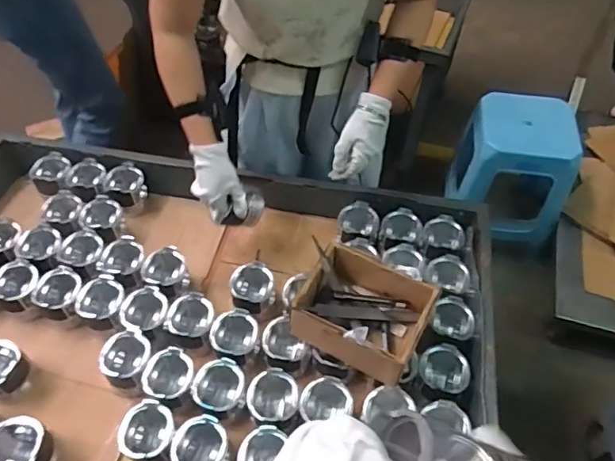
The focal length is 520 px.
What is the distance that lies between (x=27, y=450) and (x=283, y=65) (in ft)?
2.465

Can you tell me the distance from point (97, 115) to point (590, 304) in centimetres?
147.9

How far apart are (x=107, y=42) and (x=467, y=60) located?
1464 mm

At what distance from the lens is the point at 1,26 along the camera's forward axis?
1.203m

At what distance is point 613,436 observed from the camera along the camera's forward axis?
1201 millimetres

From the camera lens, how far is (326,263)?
847 millimetres

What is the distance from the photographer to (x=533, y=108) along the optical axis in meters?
1.569

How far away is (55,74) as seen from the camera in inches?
52.51

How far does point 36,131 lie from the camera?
85.91 inches

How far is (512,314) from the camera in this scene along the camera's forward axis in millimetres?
1767

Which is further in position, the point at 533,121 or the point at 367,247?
the point at 533,121

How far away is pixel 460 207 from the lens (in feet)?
3.358

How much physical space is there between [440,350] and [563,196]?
36.52 inches

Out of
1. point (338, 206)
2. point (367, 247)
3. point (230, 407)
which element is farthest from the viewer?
point (338, 206)

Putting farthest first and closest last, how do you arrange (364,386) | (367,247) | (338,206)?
(338,206) > (367,247) > (364,386)

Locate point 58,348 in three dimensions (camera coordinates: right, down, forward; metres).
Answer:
(-0.444, 0.210, 0.916)

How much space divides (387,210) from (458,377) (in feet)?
1.212

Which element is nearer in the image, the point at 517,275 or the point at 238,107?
the point at 238,107

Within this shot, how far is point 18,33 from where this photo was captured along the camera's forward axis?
1.215 metres

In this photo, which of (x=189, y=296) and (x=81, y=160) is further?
(x=81, y=160)

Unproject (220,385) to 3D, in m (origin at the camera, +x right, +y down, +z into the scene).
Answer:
(-0.145, 0.258, 0.857)

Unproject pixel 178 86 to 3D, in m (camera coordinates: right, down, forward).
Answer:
(-0.215, -0.240, 0.864)

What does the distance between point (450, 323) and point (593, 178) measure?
3.415 feet
